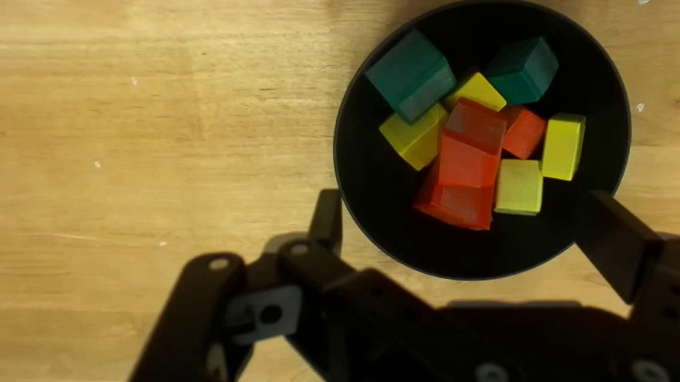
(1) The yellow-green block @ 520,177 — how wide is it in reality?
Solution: I'd estimate 2.9 cm.
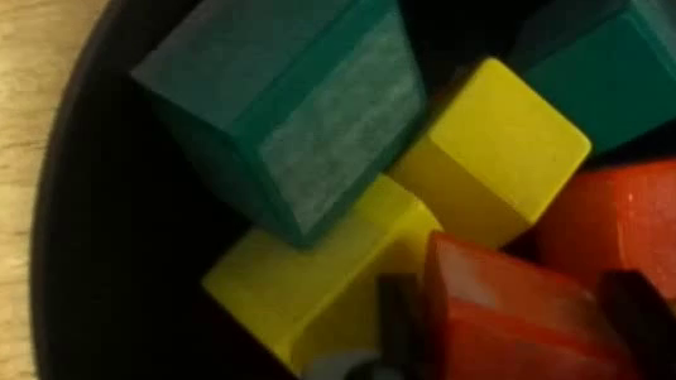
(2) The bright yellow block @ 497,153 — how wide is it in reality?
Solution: I'd estimate 2.8 cm.
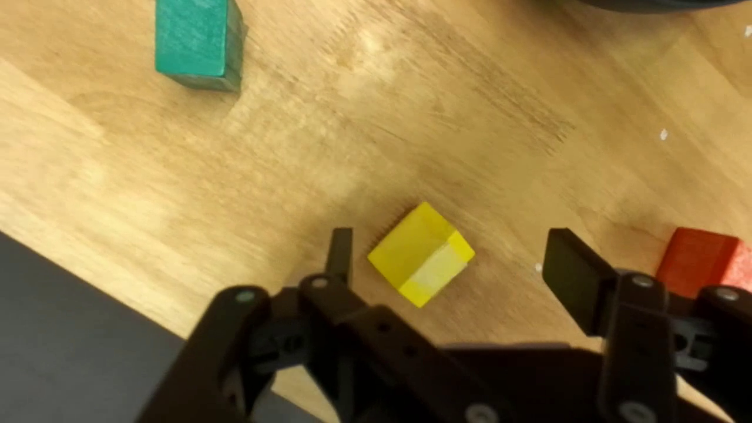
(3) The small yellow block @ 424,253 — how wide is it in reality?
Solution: I'd estimate 4.1 cm.
